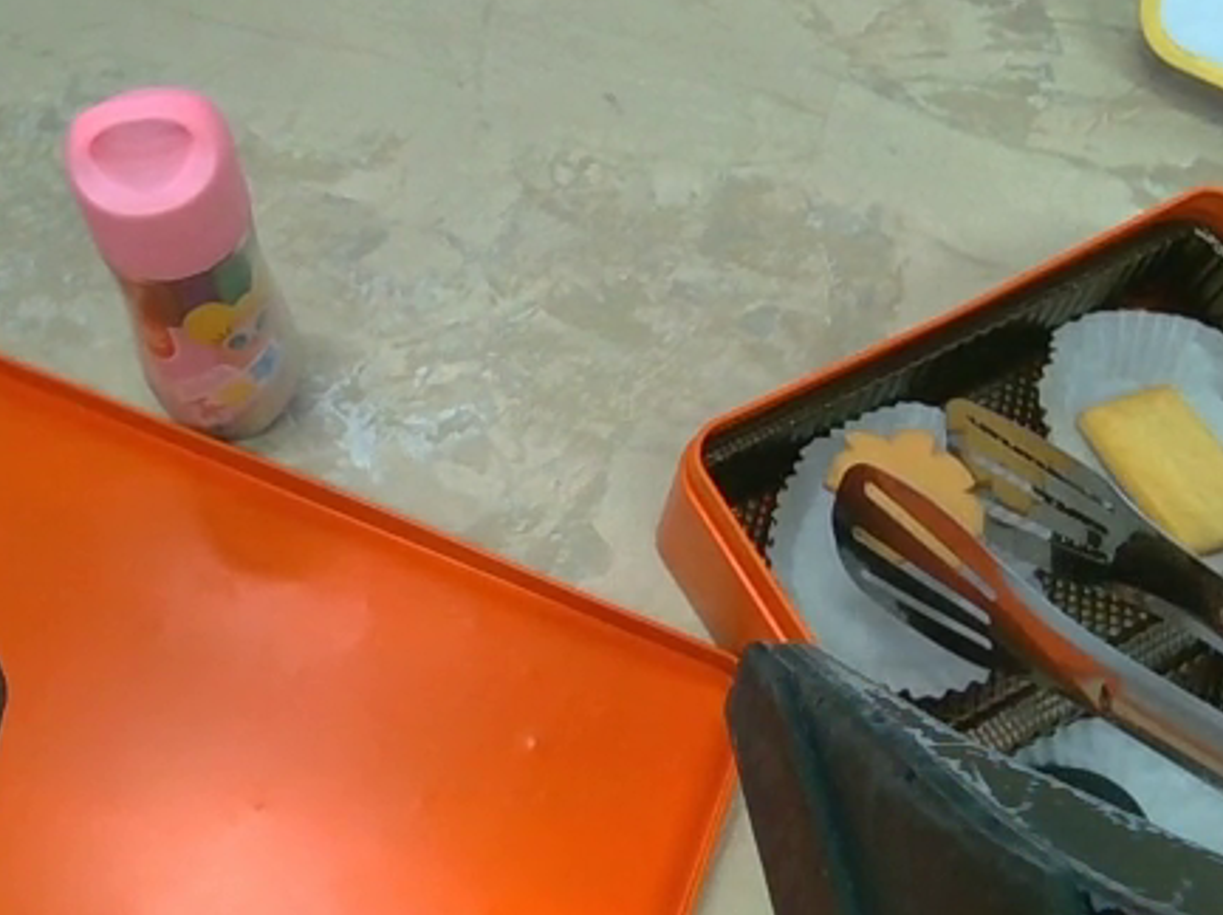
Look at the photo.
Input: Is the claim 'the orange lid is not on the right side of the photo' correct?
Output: Yes.
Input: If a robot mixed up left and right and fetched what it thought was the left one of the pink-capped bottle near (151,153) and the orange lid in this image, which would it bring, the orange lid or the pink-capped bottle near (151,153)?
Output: The orange lid.
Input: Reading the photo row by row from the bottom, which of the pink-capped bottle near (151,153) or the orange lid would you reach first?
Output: The orange lid.
